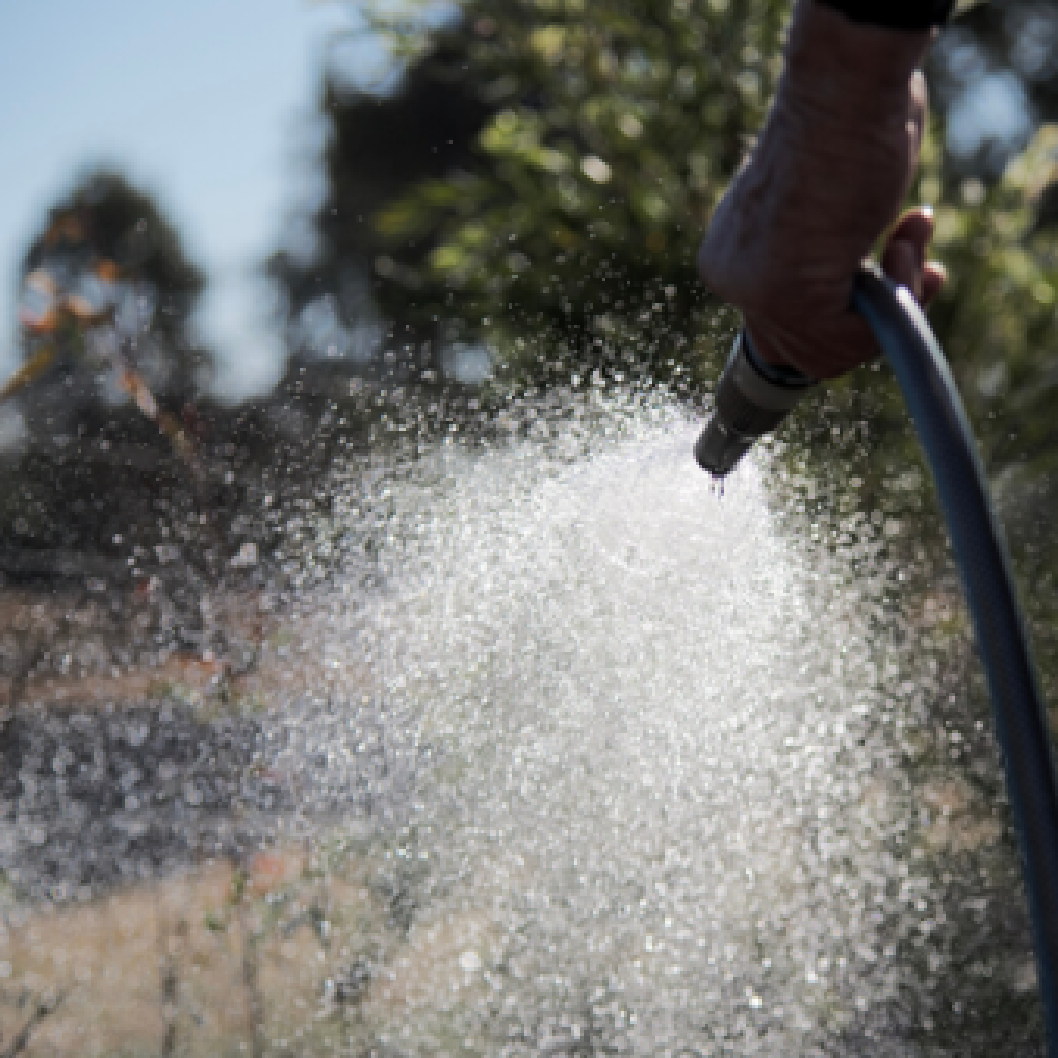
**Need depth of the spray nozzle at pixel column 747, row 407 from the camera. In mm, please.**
909 mm.

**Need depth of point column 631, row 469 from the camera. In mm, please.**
1142 mm.

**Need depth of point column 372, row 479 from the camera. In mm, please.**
1117 mm.

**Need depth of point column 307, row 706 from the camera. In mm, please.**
1088 mm.

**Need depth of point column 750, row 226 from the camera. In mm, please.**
823 mm.

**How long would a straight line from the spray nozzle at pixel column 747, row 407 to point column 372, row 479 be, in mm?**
296 mm.

